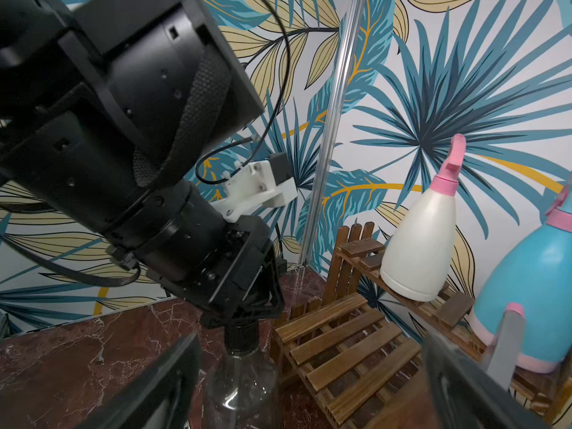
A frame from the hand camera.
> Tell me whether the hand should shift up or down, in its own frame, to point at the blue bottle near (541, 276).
For pointing at the blue bottle near (541, 276), the required vertical shift in the gripper frame is down.
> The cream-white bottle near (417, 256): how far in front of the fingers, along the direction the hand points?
About 18.7 centimetres, forward only.
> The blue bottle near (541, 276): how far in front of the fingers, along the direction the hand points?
About 12.3 centimetres, forward only.
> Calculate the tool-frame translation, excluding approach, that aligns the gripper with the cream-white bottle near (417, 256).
The gripper should go 13.3 centimetres right and 9.7 centimetres down.
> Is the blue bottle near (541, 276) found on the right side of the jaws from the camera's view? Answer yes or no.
Yes
